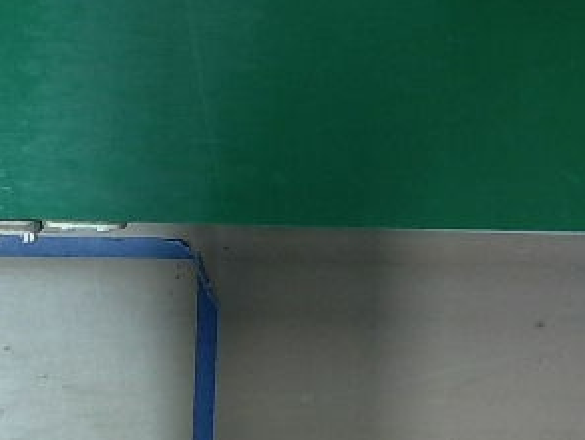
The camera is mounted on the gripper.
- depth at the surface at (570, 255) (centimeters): 46.2
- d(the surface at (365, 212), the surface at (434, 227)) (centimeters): 2.8
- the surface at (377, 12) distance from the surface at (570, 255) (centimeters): 16.8
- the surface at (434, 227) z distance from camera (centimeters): 37.6
